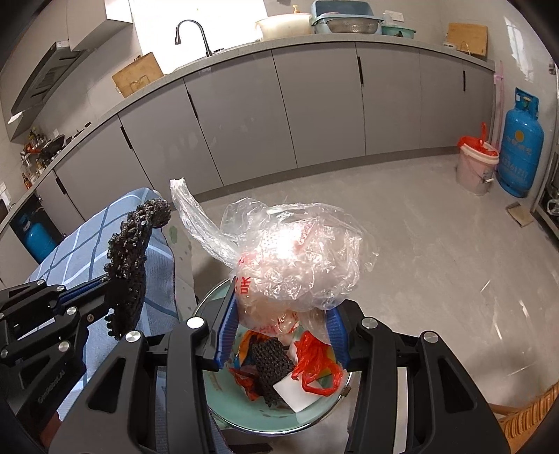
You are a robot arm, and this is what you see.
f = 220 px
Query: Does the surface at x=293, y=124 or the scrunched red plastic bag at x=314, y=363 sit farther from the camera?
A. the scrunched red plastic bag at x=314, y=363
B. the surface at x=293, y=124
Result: B.
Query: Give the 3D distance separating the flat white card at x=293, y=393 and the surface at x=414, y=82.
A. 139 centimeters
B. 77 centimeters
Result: A.
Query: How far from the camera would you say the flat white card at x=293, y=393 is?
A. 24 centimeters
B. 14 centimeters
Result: A.
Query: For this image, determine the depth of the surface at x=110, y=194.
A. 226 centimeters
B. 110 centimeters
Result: B.
